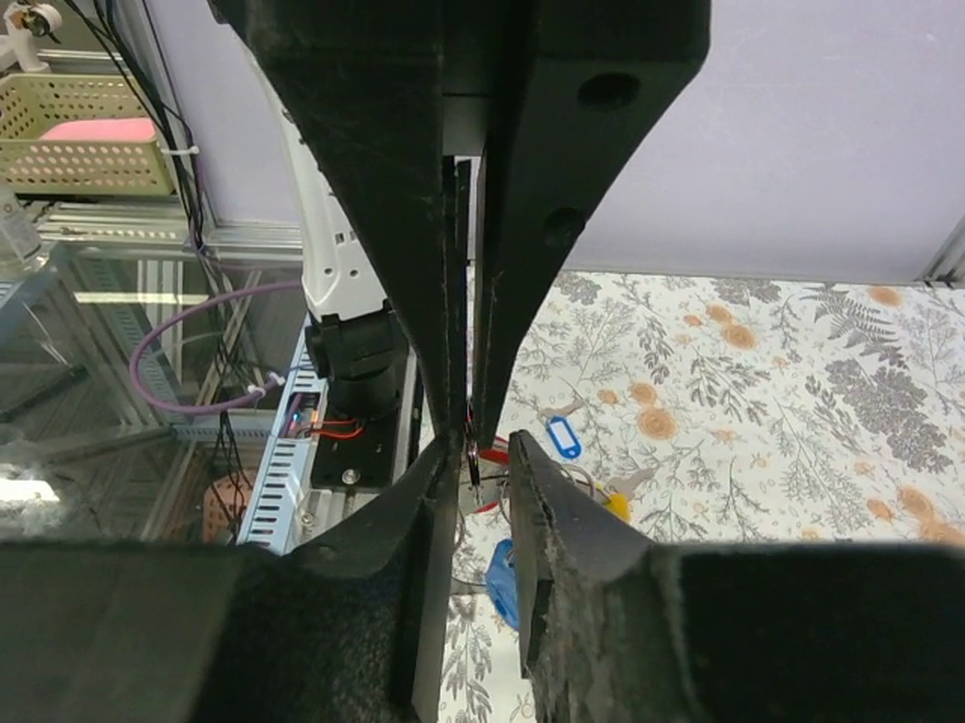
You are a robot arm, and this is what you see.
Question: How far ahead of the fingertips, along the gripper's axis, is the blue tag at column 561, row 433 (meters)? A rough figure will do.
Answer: 0.24 meters

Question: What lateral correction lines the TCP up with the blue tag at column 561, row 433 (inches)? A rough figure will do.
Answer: Right 3 inches

